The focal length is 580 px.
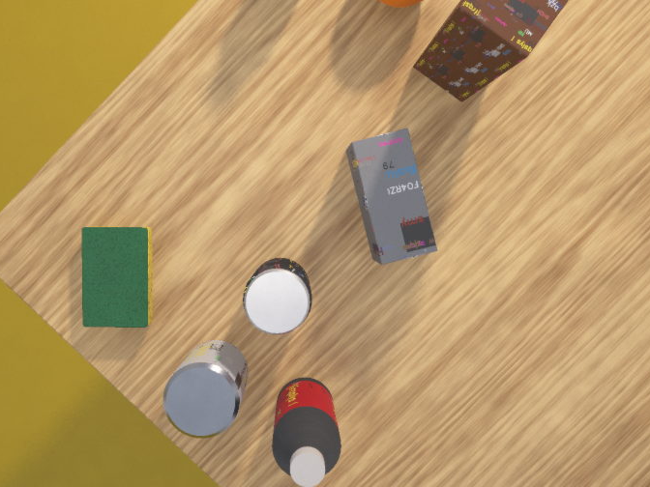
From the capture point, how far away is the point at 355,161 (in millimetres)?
592

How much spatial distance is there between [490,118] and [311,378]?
0.354 meters

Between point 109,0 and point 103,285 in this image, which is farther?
point 109,0

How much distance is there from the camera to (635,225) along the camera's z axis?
0.675 metres

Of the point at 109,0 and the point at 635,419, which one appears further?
the point at 109,0

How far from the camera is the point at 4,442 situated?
130.1 cm

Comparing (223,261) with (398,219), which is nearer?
(398,219)

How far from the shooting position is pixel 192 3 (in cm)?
127.6

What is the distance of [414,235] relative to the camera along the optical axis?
590mm

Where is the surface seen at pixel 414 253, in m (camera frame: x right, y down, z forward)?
(0.089, 0.010, 0.590)

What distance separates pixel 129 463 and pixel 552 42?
47.44 inches

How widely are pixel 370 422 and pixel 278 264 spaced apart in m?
0.236

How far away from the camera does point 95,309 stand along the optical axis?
2.052ft

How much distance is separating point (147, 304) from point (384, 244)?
0.265 meters

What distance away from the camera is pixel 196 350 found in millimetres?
616

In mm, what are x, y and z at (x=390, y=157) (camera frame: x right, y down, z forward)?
(65, -86, 585)

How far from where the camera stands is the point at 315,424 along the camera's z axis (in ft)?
1.760
